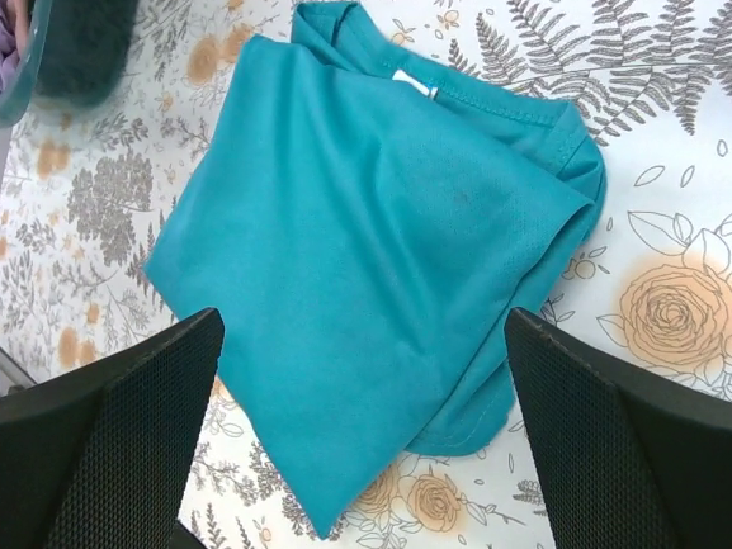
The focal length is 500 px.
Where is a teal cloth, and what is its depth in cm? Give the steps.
Pixel: (362, 221)
Edges: (271, 459), (450, 68)
Apparent size = sqrt((450 - 271)**2 + (459 - 68)**2) = 430 px
Physical size ~ 22.5 cm
Distance from the camera = focal length * physical size / apparent size = 500 * 22.5 / 430 = 26.2 cm
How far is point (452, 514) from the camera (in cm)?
23.9
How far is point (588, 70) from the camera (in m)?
0.222
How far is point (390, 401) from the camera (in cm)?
23.4
